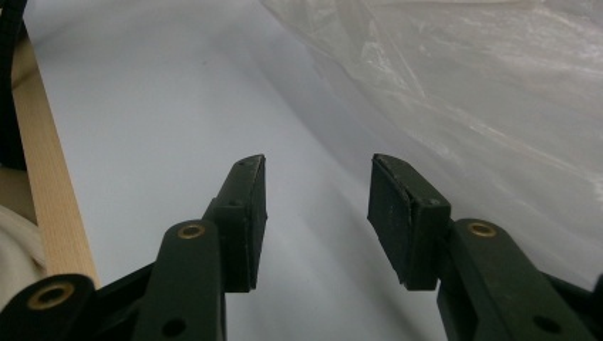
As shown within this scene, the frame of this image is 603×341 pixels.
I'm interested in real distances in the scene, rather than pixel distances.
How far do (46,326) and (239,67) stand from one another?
6.82 inches

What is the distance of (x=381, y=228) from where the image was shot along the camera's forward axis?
88 millimetres

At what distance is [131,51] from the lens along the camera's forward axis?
234mm

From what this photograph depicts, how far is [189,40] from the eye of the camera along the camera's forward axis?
22.4cm

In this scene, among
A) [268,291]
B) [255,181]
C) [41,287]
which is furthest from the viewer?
[268,291]

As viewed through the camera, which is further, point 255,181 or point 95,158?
point 95,158

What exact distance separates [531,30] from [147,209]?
218mm

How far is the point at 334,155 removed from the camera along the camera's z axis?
0.15 metres

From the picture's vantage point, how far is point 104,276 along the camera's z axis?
0.14m

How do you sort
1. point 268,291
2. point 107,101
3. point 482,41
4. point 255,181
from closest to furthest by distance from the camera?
point 255,181 → point 268,291 → point 482,41 → point 107,101

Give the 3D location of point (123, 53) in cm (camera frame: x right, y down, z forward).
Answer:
(-13.6, -9.0, 23.5)

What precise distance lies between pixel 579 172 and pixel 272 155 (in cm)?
13.0

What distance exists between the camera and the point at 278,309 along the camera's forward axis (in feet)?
0.39

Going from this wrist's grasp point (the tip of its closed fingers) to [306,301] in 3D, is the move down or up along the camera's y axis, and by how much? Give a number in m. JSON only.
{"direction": "down", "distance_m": 0.044}

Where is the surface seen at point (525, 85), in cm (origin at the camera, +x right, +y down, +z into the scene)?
(10.7, -4.0, 14.7)

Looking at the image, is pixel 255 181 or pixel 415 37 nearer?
pixel 255 181

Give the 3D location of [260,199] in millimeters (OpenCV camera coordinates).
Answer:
(-12, 9, 93)

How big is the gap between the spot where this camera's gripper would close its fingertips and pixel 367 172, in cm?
3.6

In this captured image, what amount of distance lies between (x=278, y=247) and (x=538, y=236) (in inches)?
3.92

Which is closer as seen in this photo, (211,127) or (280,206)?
(280,206)

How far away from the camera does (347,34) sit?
0.19m

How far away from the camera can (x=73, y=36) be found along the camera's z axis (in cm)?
26.8

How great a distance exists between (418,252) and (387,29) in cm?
15.5

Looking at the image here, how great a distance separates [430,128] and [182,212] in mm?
126

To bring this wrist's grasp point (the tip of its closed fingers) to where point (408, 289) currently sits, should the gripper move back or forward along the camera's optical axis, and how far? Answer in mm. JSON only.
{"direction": "back", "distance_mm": 38}

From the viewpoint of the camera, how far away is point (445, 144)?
0.14 m

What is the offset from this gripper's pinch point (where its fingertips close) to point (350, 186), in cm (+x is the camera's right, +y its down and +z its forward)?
(1.3, 0.1, 2.7)
